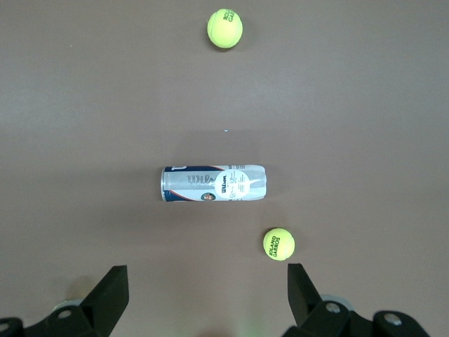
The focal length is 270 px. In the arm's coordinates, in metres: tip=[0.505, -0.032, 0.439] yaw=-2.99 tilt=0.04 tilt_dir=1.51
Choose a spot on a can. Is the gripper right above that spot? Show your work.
Can: at (214, 183)
Where the gripper would land: (220, 169)
Gap right in the picture ≈ -0.012 m
Gap up in the picture ≈ -0.025 m
Picture right, in the arm's axes = (cos(yaw), sin(yaw)) = (cos(-2.99), sin(-2.99)) = (-0.989, -0.151)
Picture up, in the arm's axes = (-sin(yaw), cos(yaw)) = (0.151, -0.989)
Move = gap right × picture right + gap up × picture up = -0.012 × (-0.989, -0.151) + (-0.025) × (0.151, -0.989) = (0.008, 0.027) m
Goal = tip + move = (0.505, -0.032) + (0.008, 0.027) = (0.513, -0.005) m
Length of the move = √(0.008² + 0.027²) = 0.028 m
Lined up (within 0.02 m)? 0.028 ≥ 0.02, so no
